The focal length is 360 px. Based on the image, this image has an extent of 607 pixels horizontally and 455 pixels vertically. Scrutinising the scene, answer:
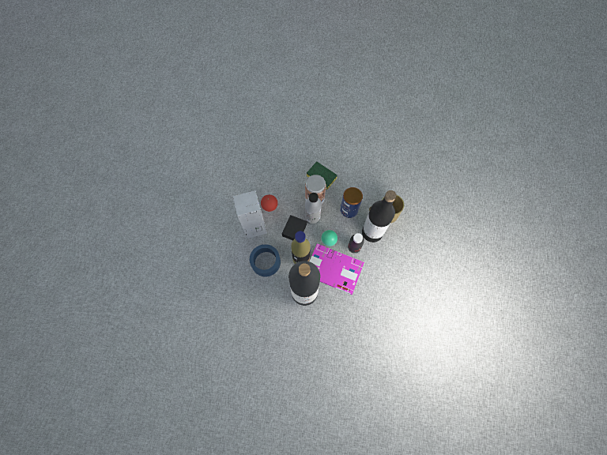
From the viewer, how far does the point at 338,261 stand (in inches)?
48.99

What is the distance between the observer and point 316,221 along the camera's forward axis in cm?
128.2

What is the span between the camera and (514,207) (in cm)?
132.4

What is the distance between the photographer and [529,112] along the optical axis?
1.477 metres

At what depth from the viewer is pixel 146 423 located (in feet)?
3.534

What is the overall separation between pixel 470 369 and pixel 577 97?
4.020 feet

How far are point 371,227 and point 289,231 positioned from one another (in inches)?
11.16

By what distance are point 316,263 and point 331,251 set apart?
6.8 cm

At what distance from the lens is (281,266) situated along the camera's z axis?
1248 mm

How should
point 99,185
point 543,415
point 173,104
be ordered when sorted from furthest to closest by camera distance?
point 173,104 > point 99,185 > point 543,415

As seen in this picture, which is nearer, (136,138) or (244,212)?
(244,212)

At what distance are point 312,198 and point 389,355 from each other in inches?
21.74

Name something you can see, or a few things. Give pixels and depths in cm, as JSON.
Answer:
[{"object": "sponge", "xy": [323, 172], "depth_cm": 135.2}, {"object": "bottle", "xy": [356, 243], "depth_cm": 119.0}, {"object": "box", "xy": [293, 227], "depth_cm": 126.8}]

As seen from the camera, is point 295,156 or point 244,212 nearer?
point 244,212

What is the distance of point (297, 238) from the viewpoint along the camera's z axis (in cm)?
104.0

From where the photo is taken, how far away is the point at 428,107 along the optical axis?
58.60 inches

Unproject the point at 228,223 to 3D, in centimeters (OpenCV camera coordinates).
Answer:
(-27.2, -1.3, 130.7)

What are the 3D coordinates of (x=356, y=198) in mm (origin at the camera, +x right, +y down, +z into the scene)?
(176, -96, 1206)
